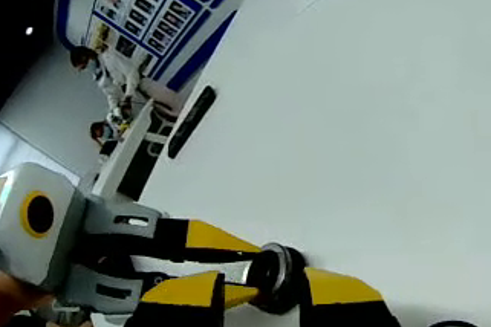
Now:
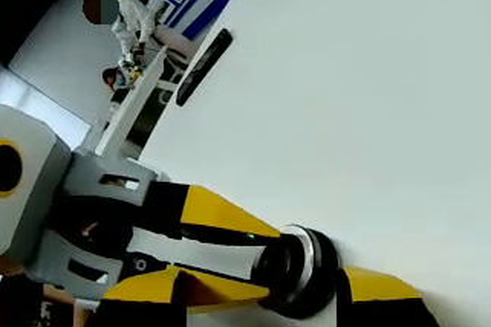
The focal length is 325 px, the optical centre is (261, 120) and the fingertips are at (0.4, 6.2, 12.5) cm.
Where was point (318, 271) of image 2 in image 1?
[290, 276]
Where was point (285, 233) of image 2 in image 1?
[265, 249]
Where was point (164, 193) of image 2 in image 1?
[169, 227]
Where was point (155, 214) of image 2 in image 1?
[163, 244]
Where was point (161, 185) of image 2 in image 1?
[166, 221]
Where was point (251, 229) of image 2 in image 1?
[240, 248]
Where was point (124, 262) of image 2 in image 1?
[144, 280]
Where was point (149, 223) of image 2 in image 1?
[156, 252]
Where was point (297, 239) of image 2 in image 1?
[274, 253]
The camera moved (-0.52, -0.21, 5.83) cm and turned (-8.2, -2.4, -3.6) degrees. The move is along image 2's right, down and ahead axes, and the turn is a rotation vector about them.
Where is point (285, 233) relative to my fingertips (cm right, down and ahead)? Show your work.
Match in image 1: (265, 249)
Lens distortion: too large to triangulate
Depth ≈ 14.1 cm
Right of the camera ≈ 1.1 cm
Down from the camera ≈ 5.1 cm
Offset = (right, down, depth) − fingertips = (1.1, 5.1, 14.1) − (0.4, 6.2, 12.5) = (0.7, -1.1, 1.6) cm
Would closing now pinch that exact spot? no
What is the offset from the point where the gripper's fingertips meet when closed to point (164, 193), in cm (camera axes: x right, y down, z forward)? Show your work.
Match in image 1: (169, 227)
Lens distortion: too large to triangulate
Depth ≈ 15.3 cm
Right of the camera ≈ -4.8 cm
Down from the camera ≈ 3.6 cm
Offset = (right, down, depth) − fingertips = (-4.8, 3.6, 15.3) − (0.4, 6.2, 12.5) = (-5.2, -2.6, 2.8) cm
Would closing now pinch that exact spot? no
